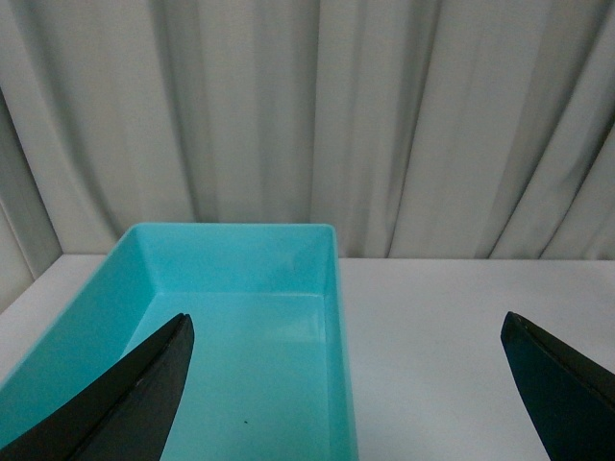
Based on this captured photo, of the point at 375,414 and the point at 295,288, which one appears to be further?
the point at 295,288

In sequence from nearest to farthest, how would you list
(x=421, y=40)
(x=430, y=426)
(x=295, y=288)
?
(x=430, y=426) → (x=421, y=40) → (x=295, y=288)

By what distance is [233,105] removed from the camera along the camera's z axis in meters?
0.437

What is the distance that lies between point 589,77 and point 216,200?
46.0cm

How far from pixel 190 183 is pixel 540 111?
17.37 inches

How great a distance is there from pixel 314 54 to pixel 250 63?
71 mm

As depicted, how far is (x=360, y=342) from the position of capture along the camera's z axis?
43.6cm

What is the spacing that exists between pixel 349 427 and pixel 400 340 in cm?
22.7

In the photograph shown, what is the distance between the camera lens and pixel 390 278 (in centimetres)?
54.0

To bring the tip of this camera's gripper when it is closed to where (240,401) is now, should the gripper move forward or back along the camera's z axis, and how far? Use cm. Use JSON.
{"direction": "forward", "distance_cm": 26.1}

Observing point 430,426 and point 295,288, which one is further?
point 295,288

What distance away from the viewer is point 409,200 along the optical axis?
0.507 m

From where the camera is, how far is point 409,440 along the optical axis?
13.29 inches

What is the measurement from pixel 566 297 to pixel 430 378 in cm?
25.6

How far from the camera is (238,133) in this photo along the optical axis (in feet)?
1.498

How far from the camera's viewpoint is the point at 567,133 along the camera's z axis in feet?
1.493

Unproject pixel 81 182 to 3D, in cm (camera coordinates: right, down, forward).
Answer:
(-29.2, -6.9, 49.2)

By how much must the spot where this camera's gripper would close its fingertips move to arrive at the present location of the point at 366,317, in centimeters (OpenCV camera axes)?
(6.4, 7.9, 37.0)

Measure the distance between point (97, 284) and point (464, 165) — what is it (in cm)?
43.6

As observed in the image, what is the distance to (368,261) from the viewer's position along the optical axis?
572mm

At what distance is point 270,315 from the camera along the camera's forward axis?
1.519 ft

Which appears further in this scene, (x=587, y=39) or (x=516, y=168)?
(x=516, y=168)

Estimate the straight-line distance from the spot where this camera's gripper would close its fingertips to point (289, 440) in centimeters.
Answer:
27.9

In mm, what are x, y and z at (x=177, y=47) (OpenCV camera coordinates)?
(-142, -206, 416)

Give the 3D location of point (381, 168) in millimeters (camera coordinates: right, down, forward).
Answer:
(94, -86, 489)

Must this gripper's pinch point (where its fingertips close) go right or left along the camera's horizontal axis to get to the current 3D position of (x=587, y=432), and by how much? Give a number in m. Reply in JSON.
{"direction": "right", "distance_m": 0.046}

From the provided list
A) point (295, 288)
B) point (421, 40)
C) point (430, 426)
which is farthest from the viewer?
point (295, 288)
